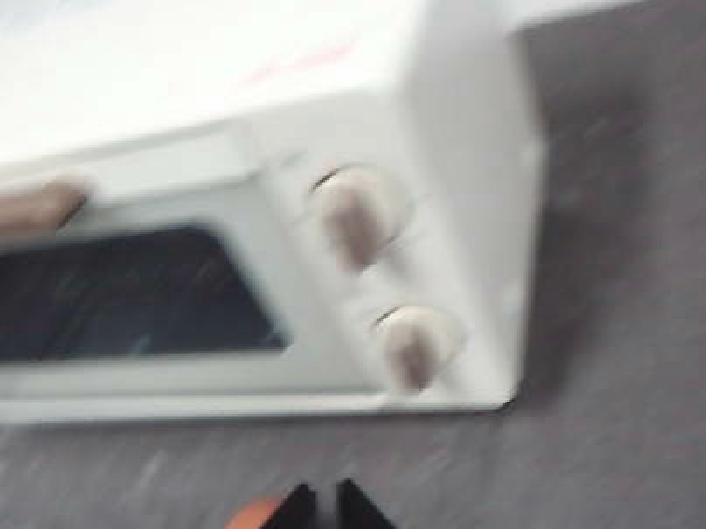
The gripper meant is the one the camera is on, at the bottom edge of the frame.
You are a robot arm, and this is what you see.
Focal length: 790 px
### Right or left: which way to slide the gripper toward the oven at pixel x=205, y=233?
left

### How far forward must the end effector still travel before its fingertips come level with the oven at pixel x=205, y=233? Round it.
0.22 metres

